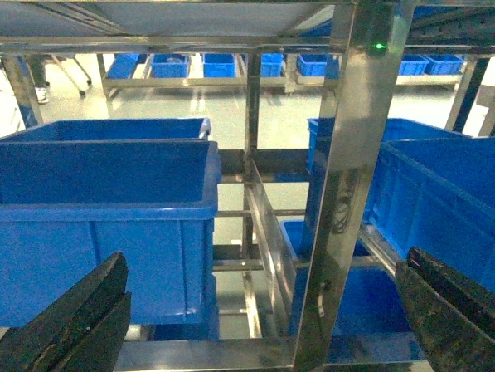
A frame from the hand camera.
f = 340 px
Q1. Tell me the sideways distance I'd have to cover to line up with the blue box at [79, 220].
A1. left 177mm

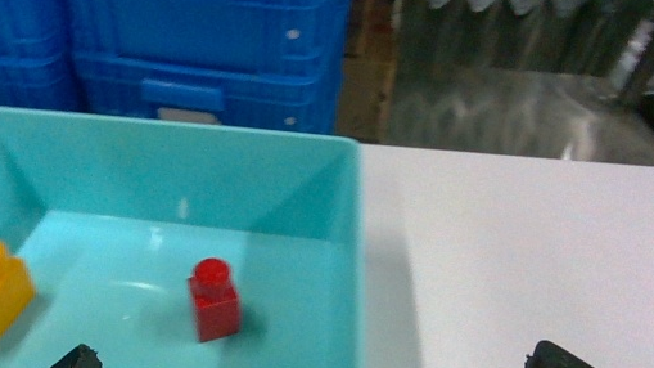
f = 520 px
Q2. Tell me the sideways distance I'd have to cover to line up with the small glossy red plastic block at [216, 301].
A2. left 42mm

